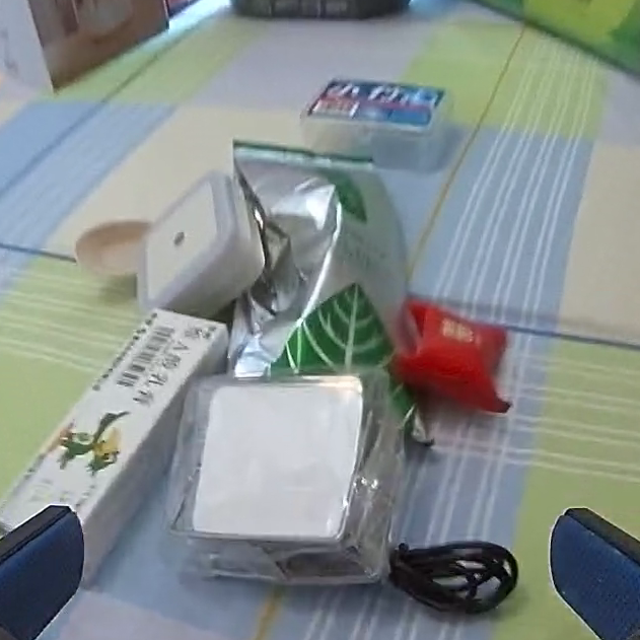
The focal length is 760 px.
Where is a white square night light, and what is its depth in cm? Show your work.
Pixel: (192, 251)
Edges: (142, 309), (250, 210)
Span in the image = sqrt((250 - 142)^2 + (309 - 210)^2) = 147 px
True span: about 6.8 cm
Distance = focal length * true span / span in the image = 760 * 6.8 / 147 = 35.2 cm
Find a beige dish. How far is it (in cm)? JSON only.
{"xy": [112, 247], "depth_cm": 39.2}
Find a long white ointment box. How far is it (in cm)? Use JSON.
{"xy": [105, 438], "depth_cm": 28.4}
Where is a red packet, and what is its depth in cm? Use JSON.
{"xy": [446, 358], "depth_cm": 29.8}
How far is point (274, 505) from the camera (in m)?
0.24
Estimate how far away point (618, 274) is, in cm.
35.6
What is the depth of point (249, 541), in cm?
23.7
